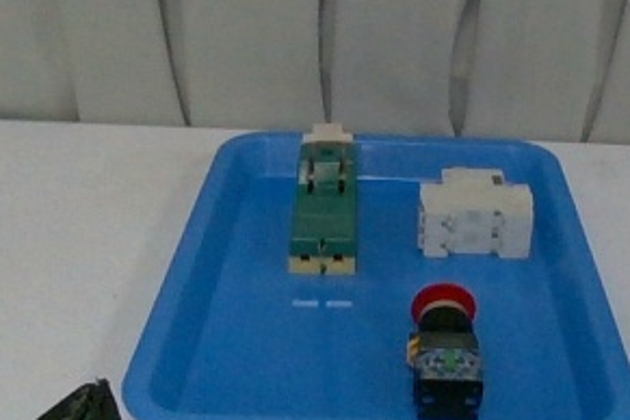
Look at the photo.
[request] How wide is the white terminal block at (477, 213), for grasping purposes?
A: 46 millimetres
B: 29 millimetres
C: 73 millimetres
[reply] C
[request] How far away does the white terminal block at (477, 213) sit from the point where this was shot?
A: 366 millimetres
B: 232 millimetres
C: 576 millimetres
[reply] C
[request] At what distance from the camera does the blue tray appear?
A: 3583 millimetres
B: 967 millimetres
C: 502 millimetres
D: 1861 millimetres
[reply] C
